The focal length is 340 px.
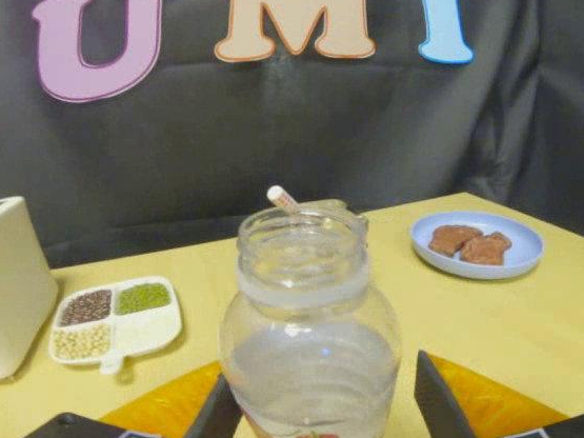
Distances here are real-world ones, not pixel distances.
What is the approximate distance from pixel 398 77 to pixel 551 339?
2.045 ft

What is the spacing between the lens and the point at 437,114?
69.7cm

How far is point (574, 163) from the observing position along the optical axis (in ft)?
2.444

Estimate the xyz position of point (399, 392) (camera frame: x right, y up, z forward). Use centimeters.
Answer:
(7.9, -15.5, 22.6)

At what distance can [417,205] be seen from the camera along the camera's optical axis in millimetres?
622

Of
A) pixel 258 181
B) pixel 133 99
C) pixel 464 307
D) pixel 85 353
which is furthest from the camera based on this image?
pixel 258 181

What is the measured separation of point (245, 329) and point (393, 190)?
0.677 m

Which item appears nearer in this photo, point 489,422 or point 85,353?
point 489,422

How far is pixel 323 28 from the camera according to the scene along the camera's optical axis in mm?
555

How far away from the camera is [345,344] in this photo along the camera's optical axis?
0.095 meters

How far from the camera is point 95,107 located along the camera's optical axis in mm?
503

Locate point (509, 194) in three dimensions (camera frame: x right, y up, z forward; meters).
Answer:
(0.606, 0.085, 0.827)

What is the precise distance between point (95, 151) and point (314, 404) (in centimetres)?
60.2

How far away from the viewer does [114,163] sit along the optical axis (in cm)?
54.9

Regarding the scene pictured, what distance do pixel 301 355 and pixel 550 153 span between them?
42.50 inches

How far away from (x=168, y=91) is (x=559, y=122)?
1024 mm

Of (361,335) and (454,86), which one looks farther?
(454,86)

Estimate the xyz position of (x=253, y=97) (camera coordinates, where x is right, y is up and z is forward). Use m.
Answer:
(-0.075, 0.247, 0.577)

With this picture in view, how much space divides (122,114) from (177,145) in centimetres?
12.3

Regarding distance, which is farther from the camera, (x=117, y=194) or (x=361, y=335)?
(x=117, y=194)

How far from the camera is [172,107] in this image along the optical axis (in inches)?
21.44

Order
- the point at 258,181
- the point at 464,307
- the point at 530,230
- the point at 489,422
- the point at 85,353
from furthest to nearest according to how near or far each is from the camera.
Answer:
1. the point at 258,181
2. the point at 530,230
3. the point at 464,307
4. the point at 85,353
5. the point at 489,422

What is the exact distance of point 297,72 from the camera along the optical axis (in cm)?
58.1
